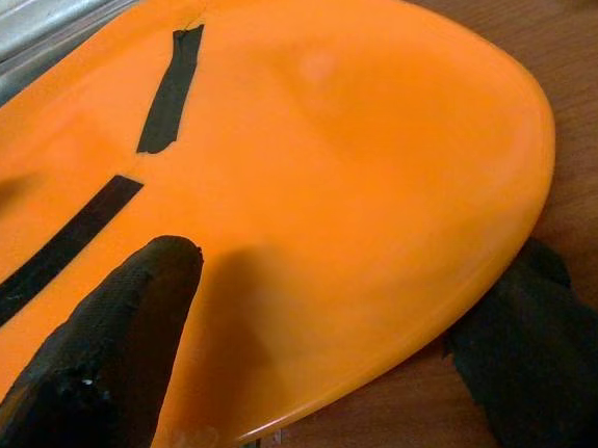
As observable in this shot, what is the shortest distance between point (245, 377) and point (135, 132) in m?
0.123

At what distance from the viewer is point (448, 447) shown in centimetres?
8.6

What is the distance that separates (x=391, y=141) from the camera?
118mm

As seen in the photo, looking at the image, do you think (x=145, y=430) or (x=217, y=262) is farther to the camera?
(x=217, y=262)

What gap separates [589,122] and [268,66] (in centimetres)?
10.9

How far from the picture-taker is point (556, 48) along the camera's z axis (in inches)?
5.47

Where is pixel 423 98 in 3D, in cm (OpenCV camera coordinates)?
(3.6, -3.6, 12.1)

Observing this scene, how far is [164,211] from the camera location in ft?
0.458

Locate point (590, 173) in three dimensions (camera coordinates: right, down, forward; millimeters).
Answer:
(75, -13, 109)

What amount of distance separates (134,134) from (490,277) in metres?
0.148

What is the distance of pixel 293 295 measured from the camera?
0.336 ft

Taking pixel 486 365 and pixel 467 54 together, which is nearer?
pixel 486 365

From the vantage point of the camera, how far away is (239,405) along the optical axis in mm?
89

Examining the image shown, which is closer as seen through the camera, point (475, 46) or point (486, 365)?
point (486, 365)

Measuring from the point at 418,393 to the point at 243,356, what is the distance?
39 mm

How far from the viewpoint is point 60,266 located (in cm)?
14.1

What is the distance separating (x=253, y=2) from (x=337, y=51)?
0.215 feet

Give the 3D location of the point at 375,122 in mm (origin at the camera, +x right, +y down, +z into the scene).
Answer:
(23, -30, 125)

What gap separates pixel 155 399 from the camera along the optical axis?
75mm

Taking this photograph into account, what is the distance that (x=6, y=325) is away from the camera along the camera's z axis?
133mm

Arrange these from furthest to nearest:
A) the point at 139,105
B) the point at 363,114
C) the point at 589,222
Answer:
the point at 139,105
the point at 363,114
the point at 589,222

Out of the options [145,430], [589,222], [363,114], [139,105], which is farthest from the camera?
[139,105]

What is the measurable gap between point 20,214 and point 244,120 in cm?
10.2
